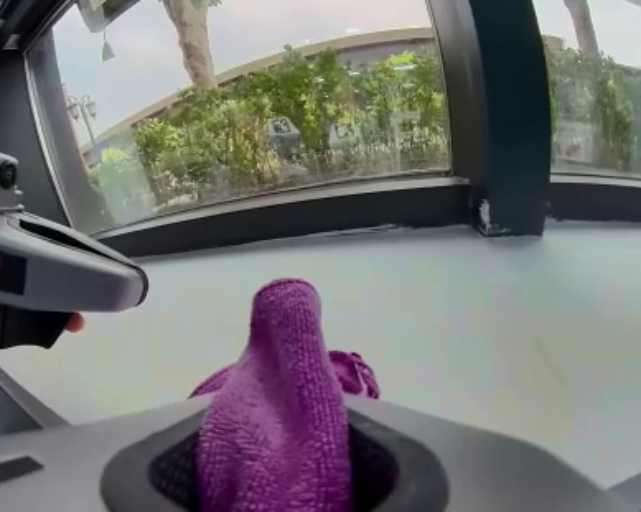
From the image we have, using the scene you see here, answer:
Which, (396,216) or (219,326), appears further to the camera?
(396,216)

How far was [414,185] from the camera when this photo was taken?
30.3 cm

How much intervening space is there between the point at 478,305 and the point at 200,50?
0.512 meters

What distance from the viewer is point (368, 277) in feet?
0.750

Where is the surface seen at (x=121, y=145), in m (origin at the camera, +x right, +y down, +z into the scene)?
(-0.412, -0.242, 0.402)

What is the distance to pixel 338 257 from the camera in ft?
0.888

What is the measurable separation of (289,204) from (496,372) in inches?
10.81

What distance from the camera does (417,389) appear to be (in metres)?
0.122

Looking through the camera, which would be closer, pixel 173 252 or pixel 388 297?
pixel 388 297

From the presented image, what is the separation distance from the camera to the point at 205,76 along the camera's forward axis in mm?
338

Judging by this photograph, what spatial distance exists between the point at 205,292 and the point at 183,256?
0.145 m

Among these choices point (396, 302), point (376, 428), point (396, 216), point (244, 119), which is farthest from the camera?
point (244, 119)

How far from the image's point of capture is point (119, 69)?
1.089 feet

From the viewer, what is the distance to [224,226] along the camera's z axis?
34.1 cm

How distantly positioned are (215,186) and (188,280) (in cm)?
21.3

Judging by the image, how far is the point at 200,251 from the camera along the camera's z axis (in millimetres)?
353

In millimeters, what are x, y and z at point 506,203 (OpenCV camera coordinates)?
(197, -56, 236)
